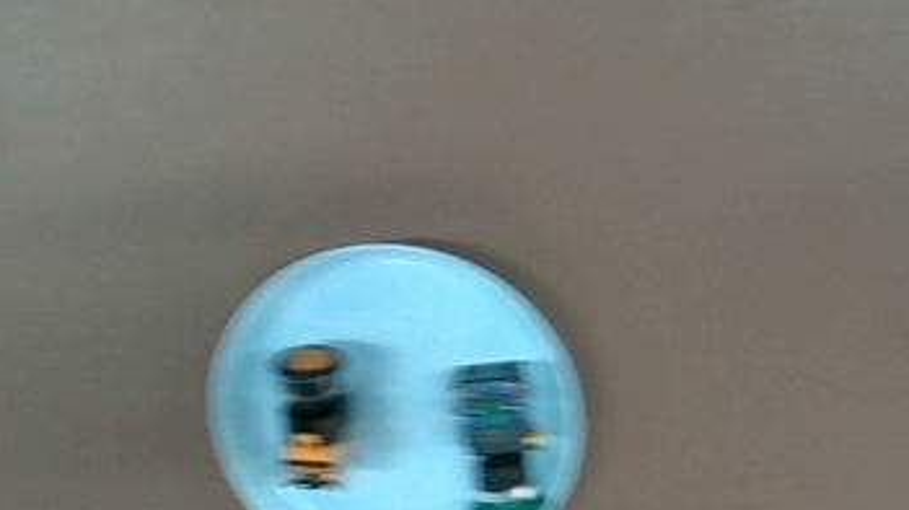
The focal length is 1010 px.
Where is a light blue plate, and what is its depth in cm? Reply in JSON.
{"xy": [410, 311], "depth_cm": 50.5}
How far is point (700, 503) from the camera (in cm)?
53.1
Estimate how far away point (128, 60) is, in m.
0.476
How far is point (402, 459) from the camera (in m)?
0.531
